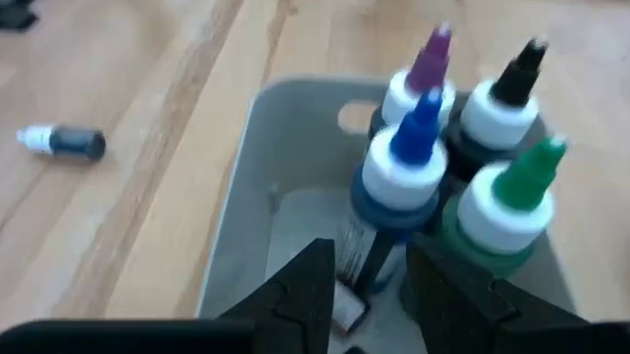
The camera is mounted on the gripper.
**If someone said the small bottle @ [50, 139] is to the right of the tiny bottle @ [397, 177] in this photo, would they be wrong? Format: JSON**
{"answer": "yes"}

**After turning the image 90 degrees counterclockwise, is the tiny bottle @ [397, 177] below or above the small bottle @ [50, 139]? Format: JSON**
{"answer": "above"}

